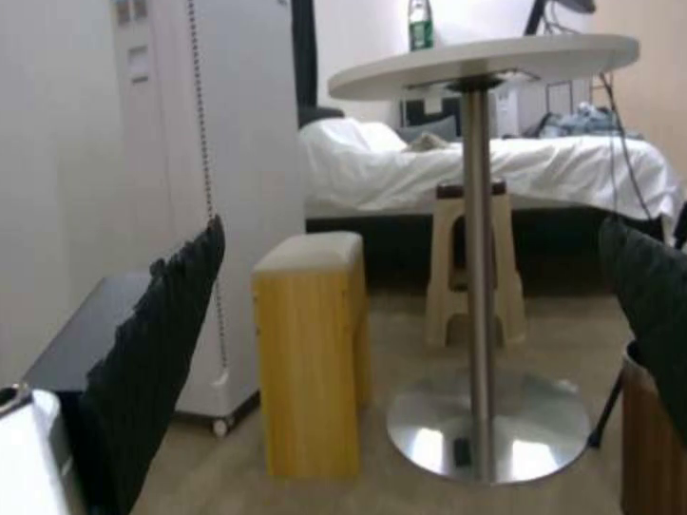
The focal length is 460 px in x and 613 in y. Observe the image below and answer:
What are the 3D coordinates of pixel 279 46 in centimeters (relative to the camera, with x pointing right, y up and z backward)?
(-20.5, 52.1, -150.9)

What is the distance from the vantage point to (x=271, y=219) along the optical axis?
58.73 inches

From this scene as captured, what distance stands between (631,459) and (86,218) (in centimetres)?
164.9

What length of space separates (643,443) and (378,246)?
1.664m

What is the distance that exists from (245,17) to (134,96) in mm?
353

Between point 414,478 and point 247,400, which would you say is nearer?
point 414,478

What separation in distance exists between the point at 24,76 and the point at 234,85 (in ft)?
2.132

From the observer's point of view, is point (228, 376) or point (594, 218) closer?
point (228, 376)

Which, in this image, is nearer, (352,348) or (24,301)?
(352,348)

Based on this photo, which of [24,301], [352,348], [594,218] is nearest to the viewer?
[352,348]

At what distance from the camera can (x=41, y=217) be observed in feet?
4.806

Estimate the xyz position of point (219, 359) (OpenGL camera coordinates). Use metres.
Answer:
(-0.340, -0.210, -1.304)

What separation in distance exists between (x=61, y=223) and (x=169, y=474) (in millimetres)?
741

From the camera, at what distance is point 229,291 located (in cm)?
132.5

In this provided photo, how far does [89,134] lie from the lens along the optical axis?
63.49 inches

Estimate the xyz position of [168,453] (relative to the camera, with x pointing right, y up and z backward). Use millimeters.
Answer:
(-470, -398, -1293)

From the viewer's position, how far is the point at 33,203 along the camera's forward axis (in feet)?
4.748

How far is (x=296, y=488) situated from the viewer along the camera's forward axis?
1.100m

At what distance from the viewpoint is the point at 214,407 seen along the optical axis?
4.359 ft

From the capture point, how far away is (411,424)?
1.257 m

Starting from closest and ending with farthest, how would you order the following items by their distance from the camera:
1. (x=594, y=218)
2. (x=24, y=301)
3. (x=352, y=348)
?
1. (x=352, y=348)
2. (x=24, y=301)
3. (x=594, y=218)

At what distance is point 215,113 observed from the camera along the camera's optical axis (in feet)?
4.124

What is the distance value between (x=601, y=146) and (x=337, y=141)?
123.4 cm
